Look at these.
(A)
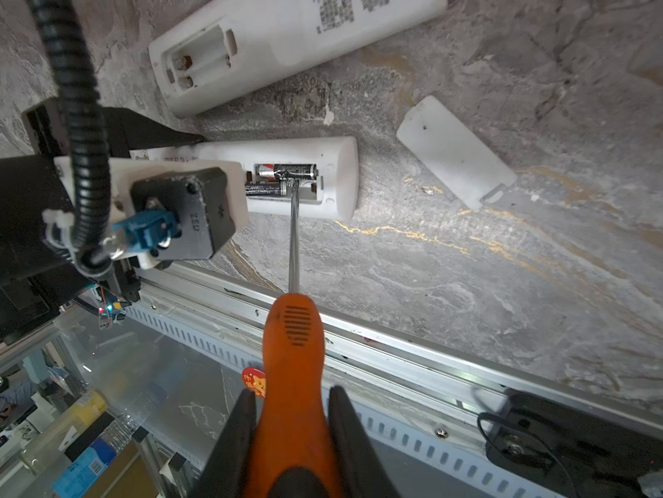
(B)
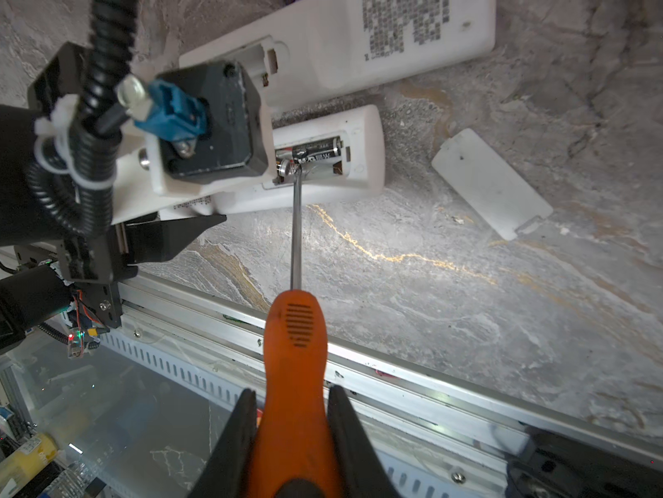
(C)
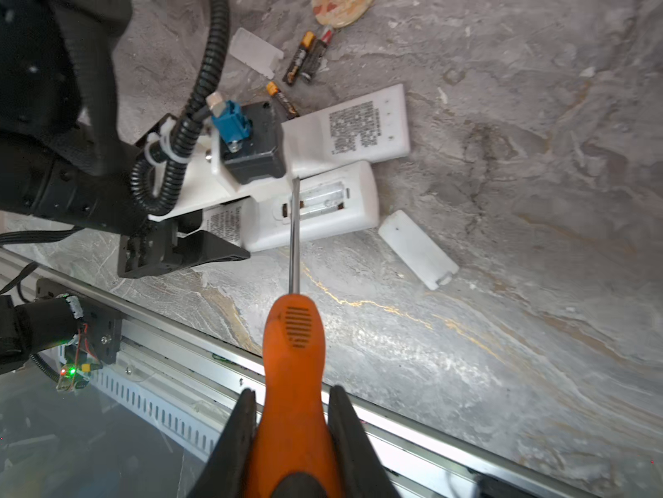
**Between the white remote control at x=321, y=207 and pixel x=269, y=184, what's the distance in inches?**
3.0

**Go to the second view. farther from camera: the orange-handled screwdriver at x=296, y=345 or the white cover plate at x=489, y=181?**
white cover plate

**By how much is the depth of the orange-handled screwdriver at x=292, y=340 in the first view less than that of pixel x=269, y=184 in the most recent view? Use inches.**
2.5

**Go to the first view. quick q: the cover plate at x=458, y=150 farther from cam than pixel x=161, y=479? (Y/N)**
N

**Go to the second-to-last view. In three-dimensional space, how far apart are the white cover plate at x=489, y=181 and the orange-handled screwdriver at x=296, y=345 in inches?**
5.4

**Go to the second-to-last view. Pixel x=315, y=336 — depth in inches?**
3.6

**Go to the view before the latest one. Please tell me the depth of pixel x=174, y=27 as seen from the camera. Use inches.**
7.3

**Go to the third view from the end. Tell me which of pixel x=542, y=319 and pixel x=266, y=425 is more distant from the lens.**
pixel x=542, y=319

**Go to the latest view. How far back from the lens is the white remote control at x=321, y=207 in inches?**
8.9

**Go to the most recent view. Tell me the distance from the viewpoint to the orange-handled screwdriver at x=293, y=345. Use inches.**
3.5

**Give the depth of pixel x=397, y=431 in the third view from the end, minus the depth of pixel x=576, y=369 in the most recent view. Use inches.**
2.6

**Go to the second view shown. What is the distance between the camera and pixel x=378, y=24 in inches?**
5.6

